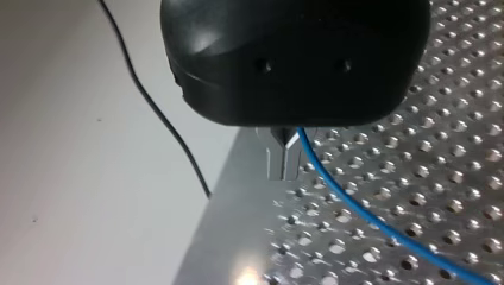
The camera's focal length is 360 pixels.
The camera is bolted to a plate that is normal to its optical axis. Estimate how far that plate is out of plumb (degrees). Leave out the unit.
53
